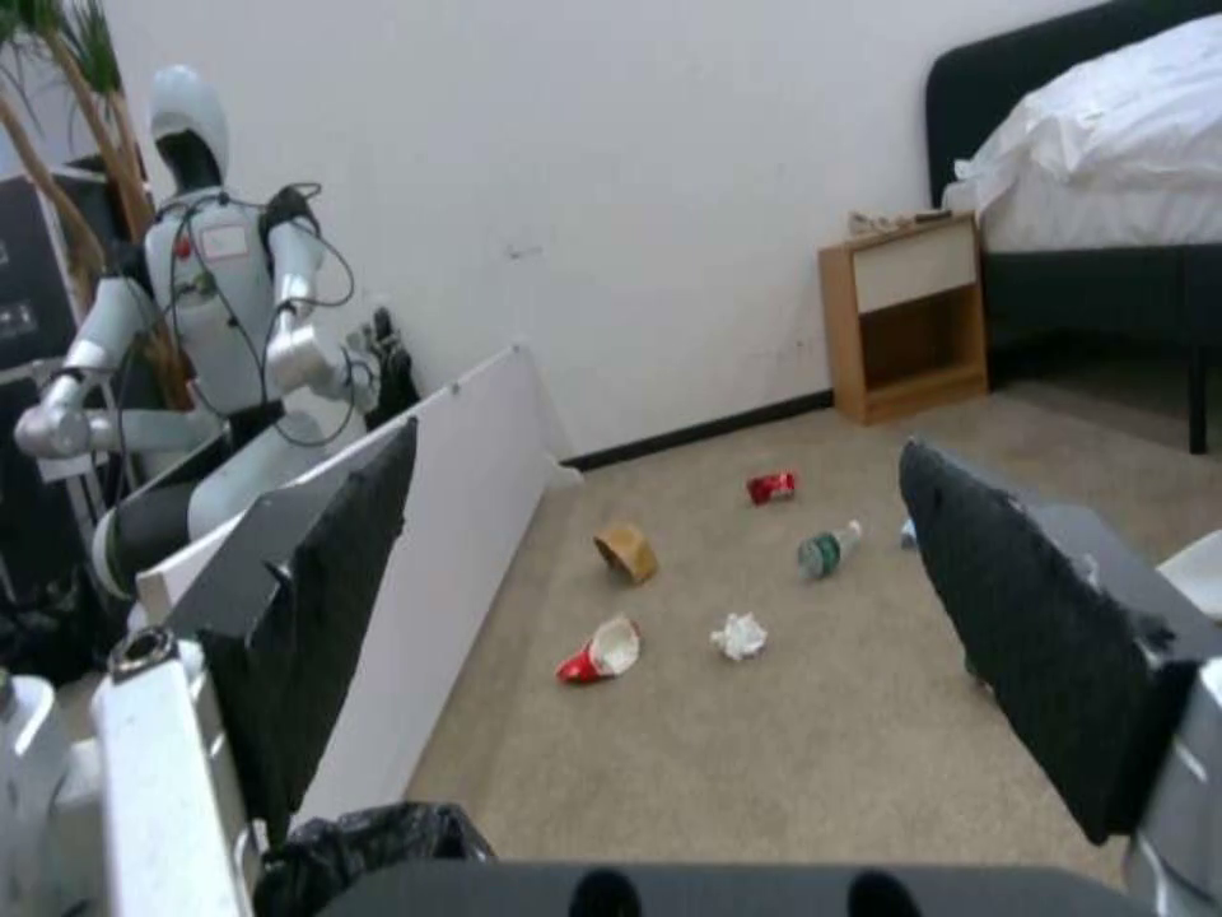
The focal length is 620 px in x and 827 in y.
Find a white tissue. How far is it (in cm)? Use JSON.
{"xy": [740, 638], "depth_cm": 107.9}
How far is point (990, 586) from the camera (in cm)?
10.4
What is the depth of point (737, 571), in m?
1.36
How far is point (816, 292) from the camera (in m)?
2.22
